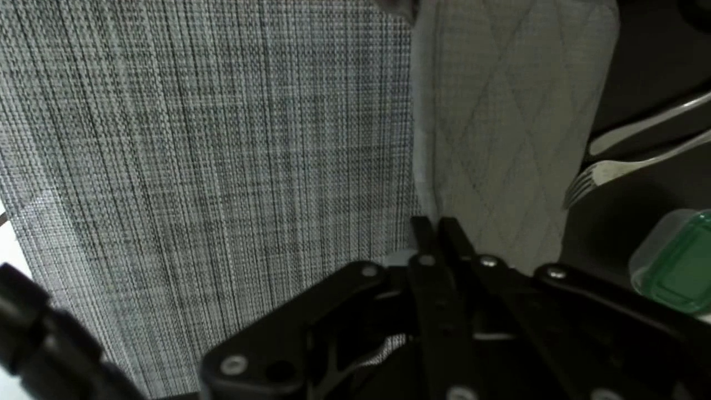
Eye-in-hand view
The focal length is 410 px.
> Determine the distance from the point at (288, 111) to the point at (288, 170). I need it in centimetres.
3.8 cm
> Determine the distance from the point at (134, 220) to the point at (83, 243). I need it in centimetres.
3.4 cm
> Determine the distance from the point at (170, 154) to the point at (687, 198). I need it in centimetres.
41.3 cm
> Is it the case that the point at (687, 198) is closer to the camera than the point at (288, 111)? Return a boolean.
false
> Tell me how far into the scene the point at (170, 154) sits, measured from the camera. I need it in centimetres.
23.7 cm
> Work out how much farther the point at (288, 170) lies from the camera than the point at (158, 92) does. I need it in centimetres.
3.8 cm
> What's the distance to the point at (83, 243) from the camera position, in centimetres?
24.7 cm
